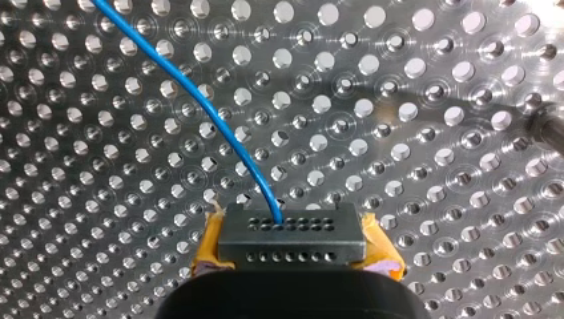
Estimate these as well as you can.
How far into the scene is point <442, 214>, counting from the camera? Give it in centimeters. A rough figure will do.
Its depth is about 20 centimeters.

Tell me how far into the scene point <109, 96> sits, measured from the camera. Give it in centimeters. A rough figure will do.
22 centimeters from the camera.

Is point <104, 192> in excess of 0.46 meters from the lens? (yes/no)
No.

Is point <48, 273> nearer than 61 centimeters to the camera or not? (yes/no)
Yes.

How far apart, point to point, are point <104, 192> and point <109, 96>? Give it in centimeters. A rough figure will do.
It's about 6 centimeters.

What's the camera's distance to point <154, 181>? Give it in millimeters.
235 millimeters, roughly.

